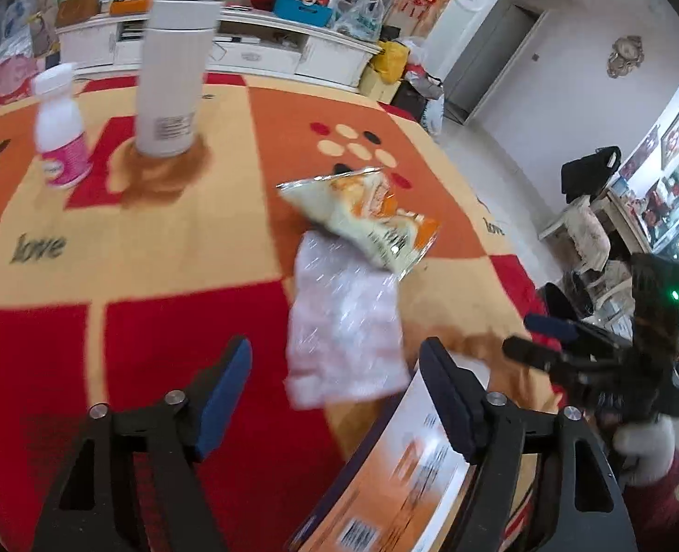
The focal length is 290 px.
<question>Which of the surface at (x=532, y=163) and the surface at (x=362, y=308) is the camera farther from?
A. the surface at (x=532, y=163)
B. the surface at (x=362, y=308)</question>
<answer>A</answer>
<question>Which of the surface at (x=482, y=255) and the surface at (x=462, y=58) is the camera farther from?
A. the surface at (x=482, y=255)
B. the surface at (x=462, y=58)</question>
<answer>B</answer>
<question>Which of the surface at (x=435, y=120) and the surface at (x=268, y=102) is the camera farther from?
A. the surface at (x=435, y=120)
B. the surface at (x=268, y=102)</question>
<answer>A</answer>
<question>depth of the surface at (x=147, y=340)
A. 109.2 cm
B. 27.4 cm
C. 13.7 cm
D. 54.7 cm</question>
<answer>C</answer>
